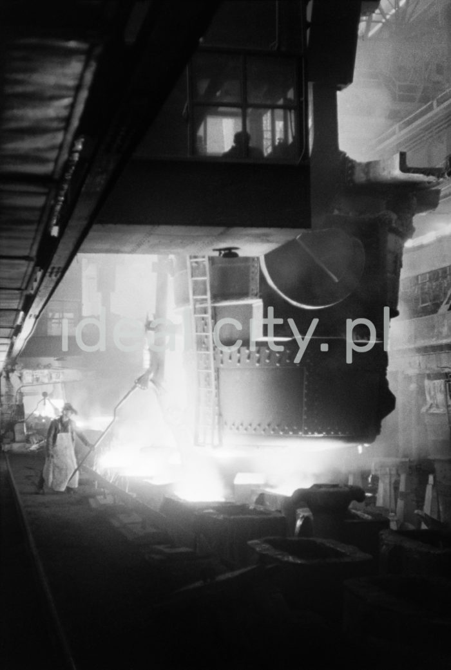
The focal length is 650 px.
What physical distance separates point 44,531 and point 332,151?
6755 millimetres

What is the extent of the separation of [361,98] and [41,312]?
16995 mm

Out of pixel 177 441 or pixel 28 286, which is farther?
pixel 177 441

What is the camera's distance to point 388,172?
839 centimetres

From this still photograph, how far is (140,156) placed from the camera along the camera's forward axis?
620 cm

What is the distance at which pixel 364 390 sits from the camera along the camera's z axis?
28.2 ft

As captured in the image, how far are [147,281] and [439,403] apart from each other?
25.2 meters

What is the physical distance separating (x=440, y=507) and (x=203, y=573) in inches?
287

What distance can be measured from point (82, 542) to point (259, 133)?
18.9 feet

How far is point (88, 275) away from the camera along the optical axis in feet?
128

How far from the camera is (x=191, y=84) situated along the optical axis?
22.7 feet

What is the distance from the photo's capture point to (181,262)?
937cm

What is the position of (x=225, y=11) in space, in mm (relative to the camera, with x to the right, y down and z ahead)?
(-4, -3683, 7434)

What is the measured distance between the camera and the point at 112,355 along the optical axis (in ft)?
114

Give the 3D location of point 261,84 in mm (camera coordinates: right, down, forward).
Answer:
(415, -2860, 7449)

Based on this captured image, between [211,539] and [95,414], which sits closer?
[211,539]

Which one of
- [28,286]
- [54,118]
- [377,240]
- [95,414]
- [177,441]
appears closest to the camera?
[54,118]

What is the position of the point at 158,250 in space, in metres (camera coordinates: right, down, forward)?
(-0.74, -0.93, 7.18)

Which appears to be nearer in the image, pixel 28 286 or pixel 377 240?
pixel 28 286

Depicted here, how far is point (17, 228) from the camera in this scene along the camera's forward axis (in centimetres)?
405

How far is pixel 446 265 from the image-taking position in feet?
63.1

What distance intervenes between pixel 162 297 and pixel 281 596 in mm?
8824

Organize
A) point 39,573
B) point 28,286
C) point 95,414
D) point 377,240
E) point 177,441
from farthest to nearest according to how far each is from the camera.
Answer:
point 95,414 > point 177,441 > point 377,240 > point 39,573 > point 28,286
